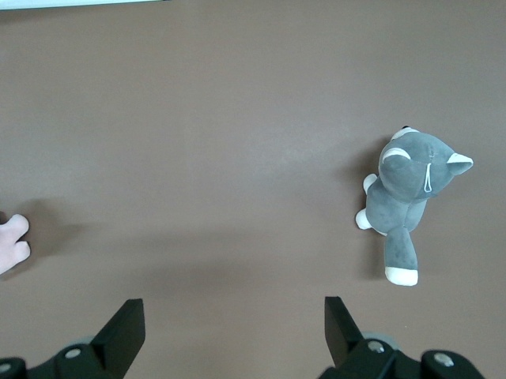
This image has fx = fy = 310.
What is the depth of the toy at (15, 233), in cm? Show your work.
True size ≈ 10.0 cm
Edge pixels: (15, 215), (15, 265)
Apparent size = 265 - 215 = 50 px
Depth = focal length · true size / apparent size = 310 · 10.0 / 50 = 62.0 cm
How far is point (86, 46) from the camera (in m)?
0.616
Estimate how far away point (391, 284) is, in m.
0.626
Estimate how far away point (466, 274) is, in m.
0.623
